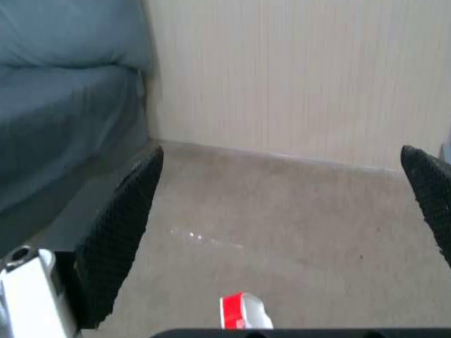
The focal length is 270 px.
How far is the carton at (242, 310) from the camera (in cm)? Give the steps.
Real span ≈ 10.1 cm
Opposite edges: (220, 311), (265, 310)
Span in pixels = √((265 − 220)² + (311 − 310)²) = 45 px
Distance = focal length × real span / span in pixels = 270 × 10.1 / 45 = 60.6 cm
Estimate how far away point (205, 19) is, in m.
1.035
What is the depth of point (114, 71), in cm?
104.9
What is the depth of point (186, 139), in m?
1.269
